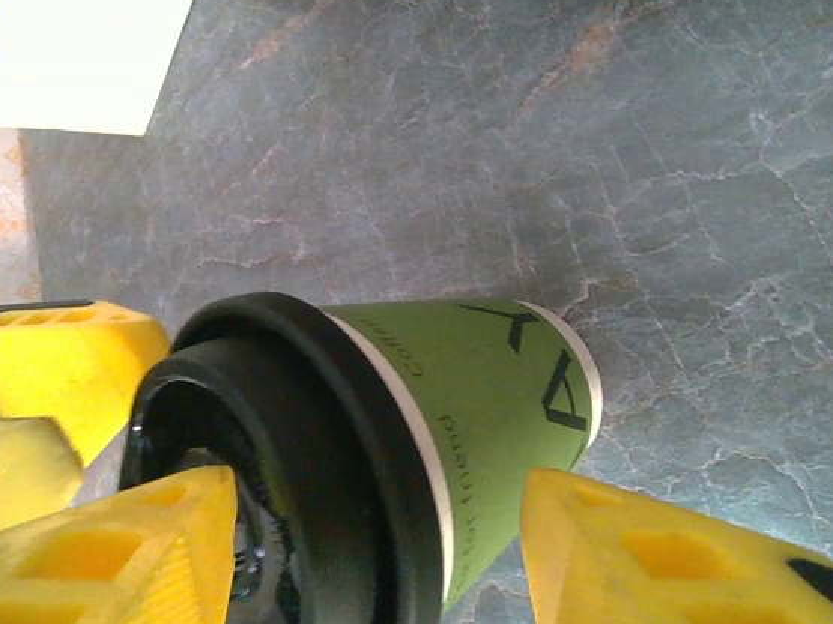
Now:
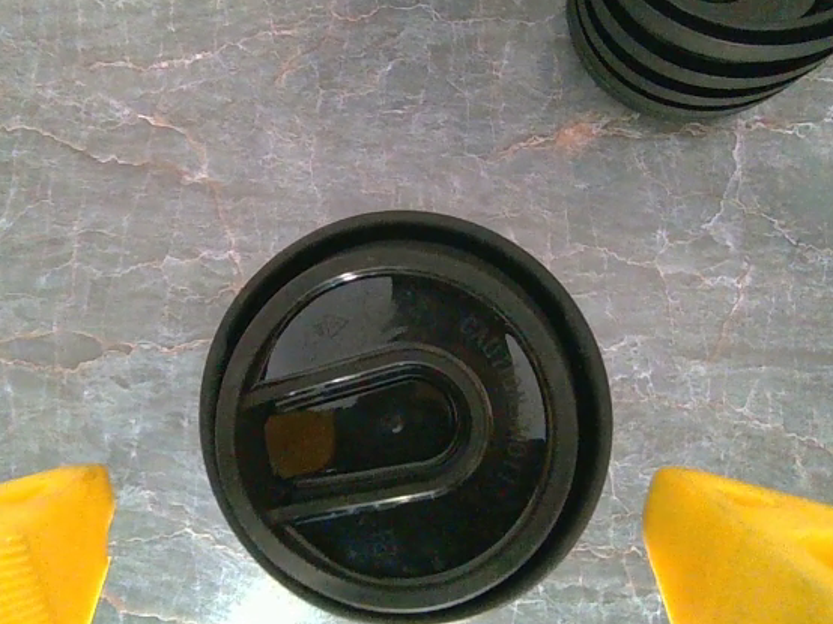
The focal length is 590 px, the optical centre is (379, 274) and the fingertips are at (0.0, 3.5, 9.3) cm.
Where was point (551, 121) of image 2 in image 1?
[557, 45]
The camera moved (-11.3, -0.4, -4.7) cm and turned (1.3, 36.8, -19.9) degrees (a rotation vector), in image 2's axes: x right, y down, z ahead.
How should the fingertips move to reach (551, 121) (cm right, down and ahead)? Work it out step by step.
In image 1: (557, 45)
Lens distortion: small
Corrected for the turn = (557, 45) rotated by (-1.3, -36.8, 19.9) degrees = (238, 71)
Disparity in x = 238 - 551 = -313 px
Pixels from centre = 238 - 379 = -141 px
Depth = (focal length * move right - pixels from centre * move ahead) / disparity = (590 * (-11.3) - (-141) * (-4.7)) / (-313) = (-6667 - 662.7) / (-313) = -7329.7 / (-313) = 23.4 cm
Right of the camera = (x - centre x) * depth / focal length = (551 - 379) * 23.4 / 590 = 6.8 cm
Down from the camera = (y - centre y) * depth / focal length = (121 - 274) * 23.4 / 590 = -6.1 cm
Offset = (right, down, depth) - fingertips = (6.8, -6.1, 23.4) - (0.0, 3.5, 9.3) = (6.8, -9.6, 14.1) cm
If I closed now, would that point be between the fingertips? no
